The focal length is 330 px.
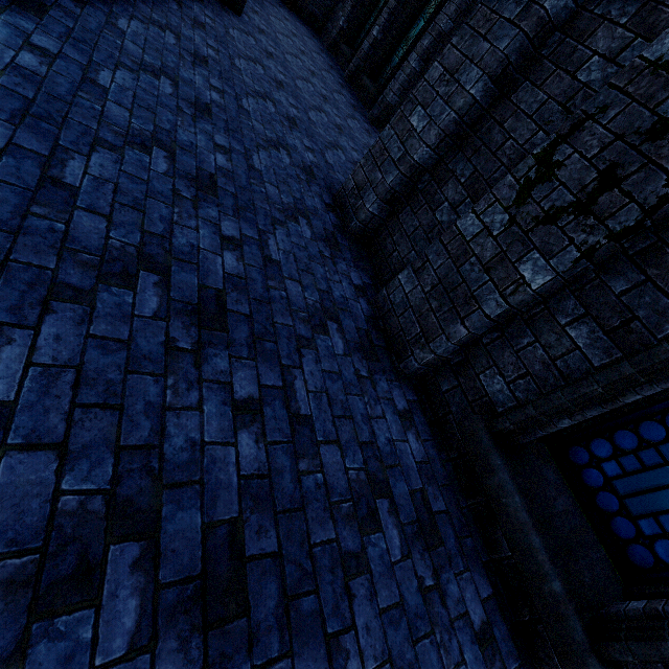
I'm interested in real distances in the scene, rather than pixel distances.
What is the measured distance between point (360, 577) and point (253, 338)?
1586 mm

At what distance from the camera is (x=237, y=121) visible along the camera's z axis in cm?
424

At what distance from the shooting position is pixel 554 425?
238cm

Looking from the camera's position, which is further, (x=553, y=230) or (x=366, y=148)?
(x=366, y=148)

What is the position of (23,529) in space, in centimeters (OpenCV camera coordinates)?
(-111, 69, 119)

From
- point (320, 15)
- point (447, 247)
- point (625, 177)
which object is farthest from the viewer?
point (320, 15)

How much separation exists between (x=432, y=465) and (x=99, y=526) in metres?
2.30

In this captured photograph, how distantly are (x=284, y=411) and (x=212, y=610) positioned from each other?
3.40 ft

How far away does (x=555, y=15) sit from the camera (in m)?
2.86

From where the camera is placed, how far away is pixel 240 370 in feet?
7.03

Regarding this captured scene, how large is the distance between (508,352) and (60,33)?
4797 millimetres

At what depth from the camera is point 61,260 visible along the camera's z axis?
71.7 inches

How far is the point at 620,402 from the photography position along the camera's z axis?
2162mm

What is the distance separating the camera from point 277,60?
7.30 meters

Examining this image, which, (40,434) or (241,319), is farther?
(241,319)

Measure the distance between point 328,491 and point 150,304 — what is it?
1.56 meters

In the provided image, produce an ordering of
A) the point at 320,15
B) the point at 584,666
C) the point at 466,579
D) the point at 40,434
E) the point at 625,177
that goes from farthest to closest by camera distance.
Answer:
the point at 320,15
the point at 466,579
the point at 625,177
the point at 584,666
the point at 40,434

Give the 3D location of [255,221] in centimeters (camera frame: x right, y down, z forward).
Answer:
(-76, -109, 321)

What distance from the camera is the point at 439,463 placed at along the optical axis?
9.38ft

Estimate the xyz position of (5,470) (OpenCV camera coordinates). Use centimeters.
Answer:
(-122, 51, 124)

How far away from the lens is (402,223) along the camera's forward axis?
3988 mm

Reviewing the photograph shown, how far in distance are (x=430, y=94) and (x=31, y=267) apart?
3.93 m

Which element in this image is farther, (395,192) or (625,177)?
(395,192)
